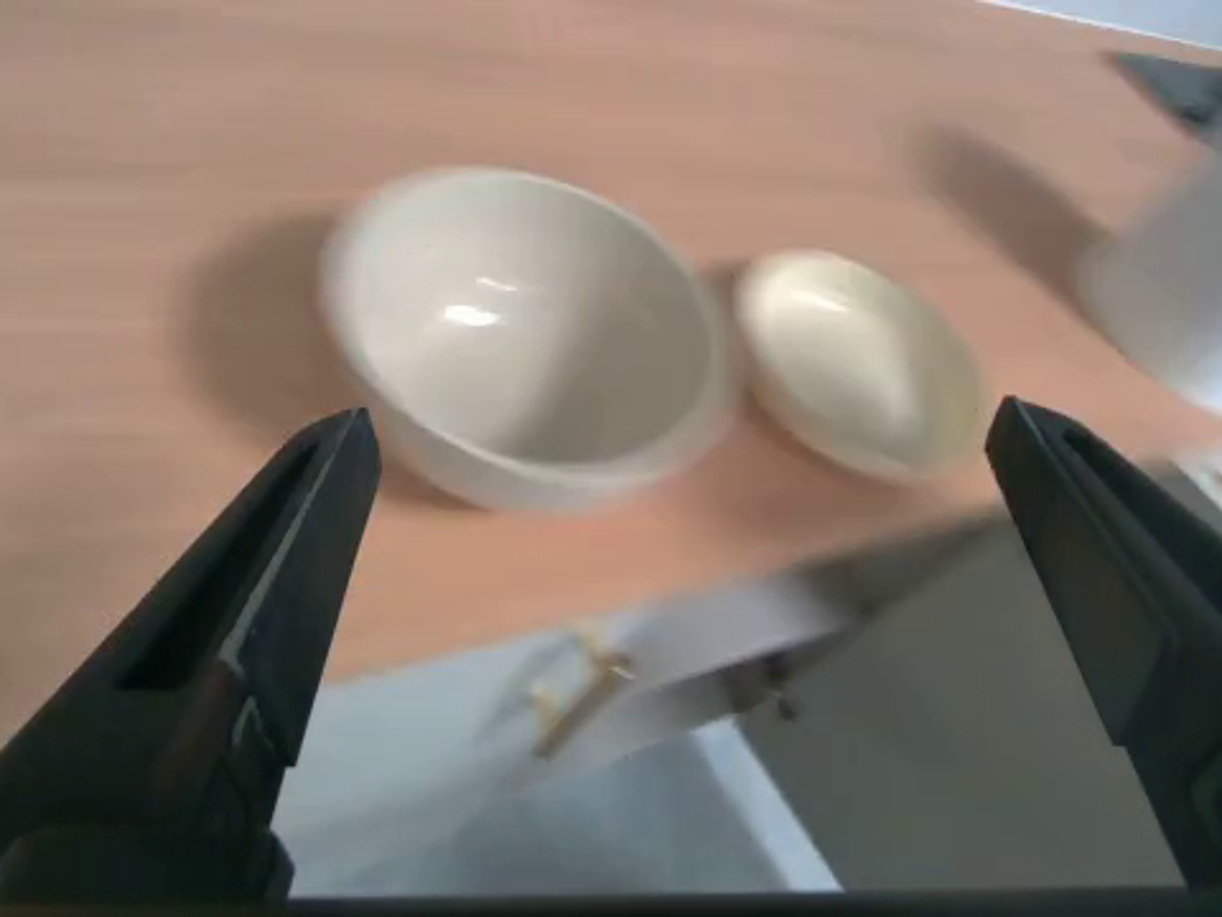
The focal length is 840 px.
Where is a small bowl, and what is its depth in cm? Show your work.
Location: (869, 383)
Edge pixels: (742, 289), (974, 450)
Span in the image = sqrt((974 - 742)^2 + (450 - 289)^2) = 282 px
Real span: about 15.0 cm
Distance = focal length * real span / span in the image = 840 * 15.0 / 282 = 44.7 cm
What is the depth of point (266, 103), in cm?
40.7
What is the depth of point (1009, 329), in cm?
54.9
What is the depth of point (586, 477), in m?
0.277
